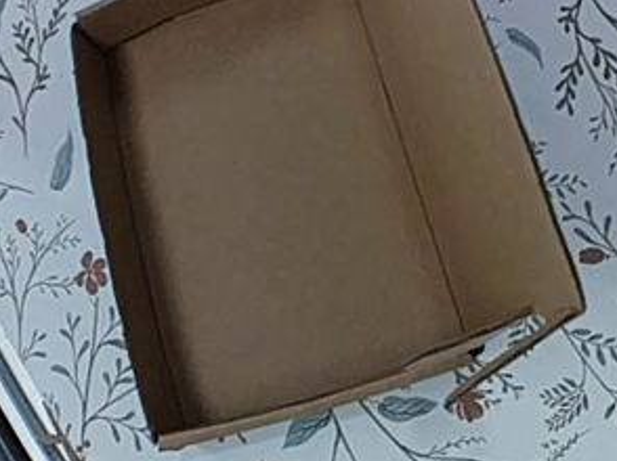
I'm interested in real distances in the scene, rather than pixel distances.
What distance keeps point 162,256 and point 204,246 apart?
0.068 ft

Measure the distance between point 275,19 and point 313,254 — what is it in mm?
113

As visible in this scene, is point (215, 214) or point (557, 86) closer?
point (557, 86)

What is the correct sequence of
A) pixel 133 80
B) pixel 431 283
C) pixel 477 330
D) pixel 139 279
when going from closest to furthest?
pixel 477 330 < pixel 431 283 < pixel 139 279 < pixel 133 80

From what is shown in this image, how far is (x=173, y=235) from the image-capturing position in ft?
1.047

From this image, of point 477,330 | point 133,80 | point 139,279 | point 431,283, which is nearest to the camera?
point 477,330

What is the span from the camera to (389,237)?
29.7 centimetres

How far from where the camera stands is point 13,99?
0.356m

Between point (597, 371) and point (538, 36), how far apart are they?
14.9 cm

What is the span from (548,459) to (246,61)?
0.220 m

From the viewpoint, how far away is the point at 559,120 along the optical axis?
29.1cm

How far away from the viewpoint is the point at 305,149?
313mm

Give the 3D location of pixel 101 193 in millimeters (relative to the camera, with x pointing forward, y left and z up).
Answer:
(308, 91, 16)

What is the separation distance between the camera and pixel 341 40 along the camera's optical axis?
31.7 cm

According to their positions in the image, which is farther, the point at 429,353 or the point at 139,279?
the point at 139,279

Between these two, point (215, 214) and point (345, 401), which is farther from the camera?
point (215, 214)

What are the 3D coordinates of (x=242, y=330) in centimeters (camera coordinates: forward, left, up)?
(30.5, 2.9, -4.2)

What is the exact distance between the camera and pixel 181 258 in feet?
1.039

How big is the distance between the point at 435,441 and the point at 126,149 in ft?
0.629

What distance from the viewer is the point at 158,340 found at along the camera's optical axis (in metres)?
0.308

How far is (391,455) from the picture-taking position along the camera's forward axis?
11.14 inches

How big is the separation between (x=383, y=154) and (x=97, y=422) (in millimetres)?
177

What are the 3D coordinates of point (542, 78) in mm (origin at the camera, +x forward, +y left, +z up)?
(296, -101, 67)
